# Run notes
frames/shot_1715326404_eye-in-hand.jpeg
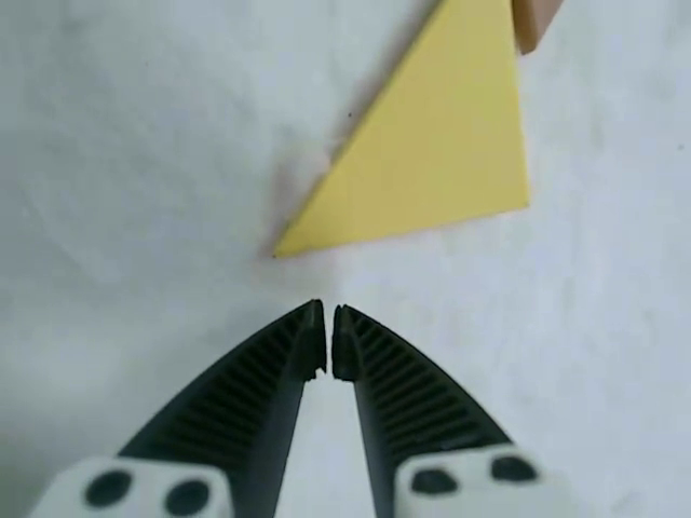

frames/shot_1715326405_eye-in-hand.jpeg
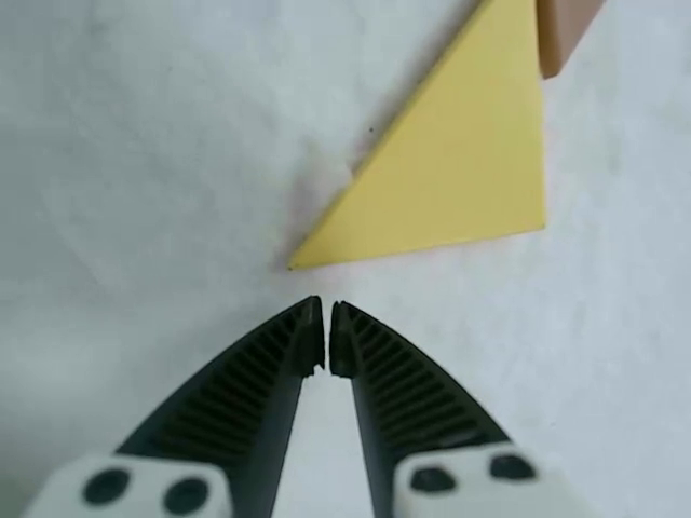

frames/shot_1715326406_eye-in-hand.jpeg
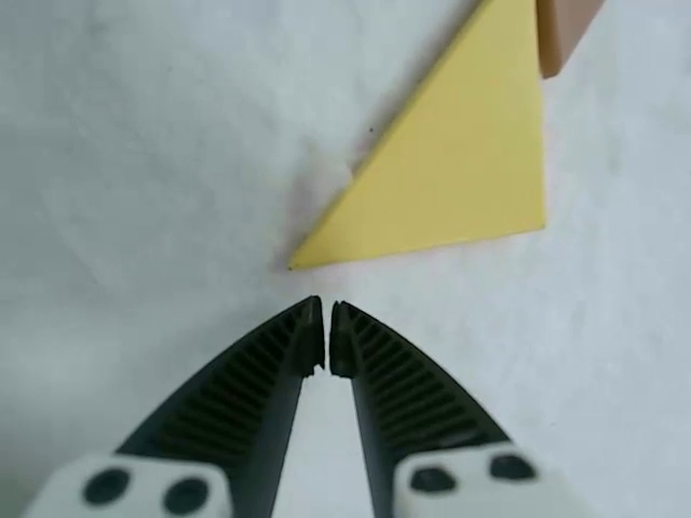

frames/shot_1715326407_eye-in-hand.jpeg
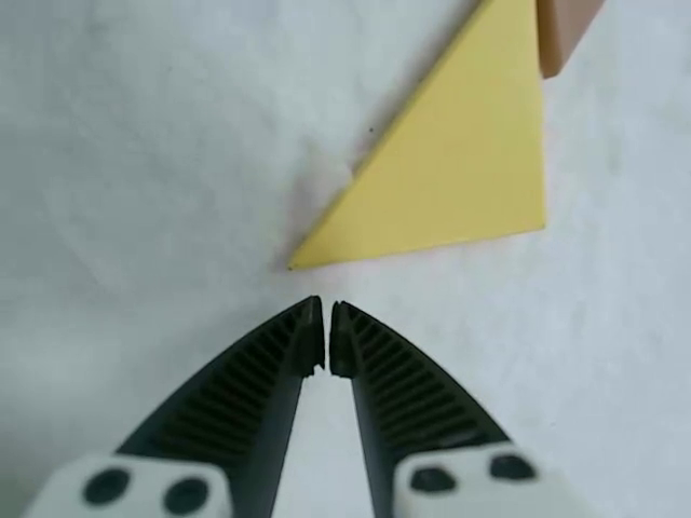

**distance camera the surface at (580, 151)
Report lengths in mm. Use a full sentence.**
The camera sees the surface at (580, 151) at a depth of 150 mm.

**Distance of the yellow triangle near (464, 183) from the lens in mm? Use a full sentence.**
The distance from the camera to the yellow triangle near (464, 183) is 141 mm.

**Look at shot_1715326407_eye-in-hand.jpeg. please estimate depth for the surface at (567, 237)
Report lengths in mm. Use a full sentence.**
From the lens, the surface at (567, 237) is about 154 mm away.

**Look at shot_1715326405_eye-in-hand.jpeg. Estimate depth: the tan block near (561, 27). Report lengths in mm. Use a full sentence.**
The camera depth at the tan block near (561, 27) is 136 mm.

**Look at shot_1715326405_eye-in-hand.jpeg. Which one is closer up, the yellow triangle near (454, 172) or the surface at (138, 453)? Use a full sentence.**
The yellow triangle near (454, 172) and the surface at (138, 453) differ in depth, and the closer of them is the surface at (138, 453).

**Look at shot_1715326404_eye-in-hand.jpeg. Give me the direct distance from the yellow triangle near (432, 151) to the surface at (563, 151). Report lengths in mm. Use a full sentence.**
The distance of the yellow triangle near (432, 151) from the surface at (563, 151) is about 42 mm.

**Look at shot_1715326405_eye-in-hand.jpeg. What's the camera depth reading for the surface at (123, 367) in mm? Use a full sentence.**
The range from the camera to the surface at (123, 367) is 141 mm.

